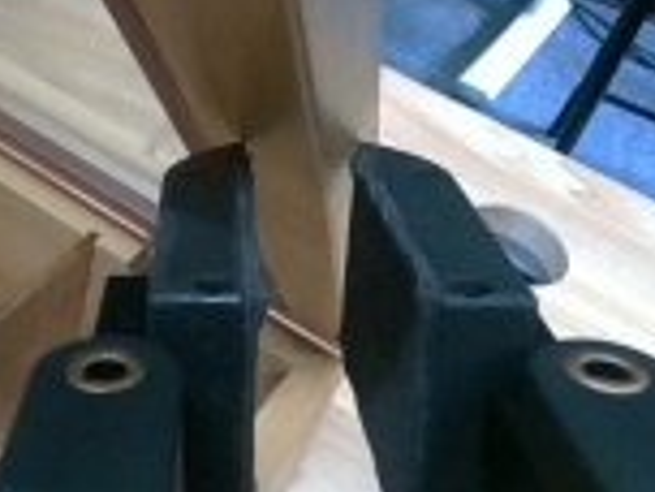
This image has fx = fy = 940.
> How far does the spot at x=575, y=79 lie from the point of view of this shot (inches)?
That's 69.6 inches.
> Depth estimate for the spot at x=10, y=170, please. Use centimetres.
It's 27.0 centimetres away.
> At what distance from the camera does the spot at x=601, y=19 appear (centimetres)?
196.6 centimetres.
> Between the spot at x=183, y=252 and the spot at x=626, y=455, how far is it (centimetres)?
~3.8 centimetres
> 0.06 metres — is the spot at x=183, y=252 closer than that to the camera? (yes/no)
No.
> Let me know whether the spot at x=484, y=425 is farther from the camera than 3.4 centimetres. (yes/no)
Yes.
